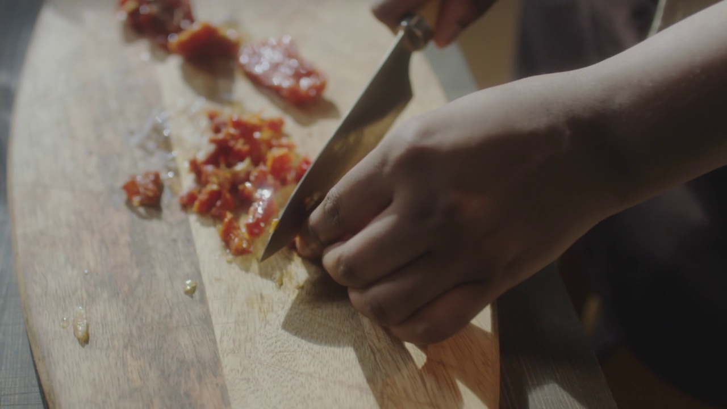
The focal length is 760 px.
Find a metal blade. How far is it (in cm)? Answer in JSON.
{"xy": [350, 139], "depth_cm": 37.6}
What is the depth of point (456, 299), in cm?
31.4
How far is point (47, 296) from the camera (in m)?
0.358
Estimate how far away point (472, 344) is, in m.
0.346
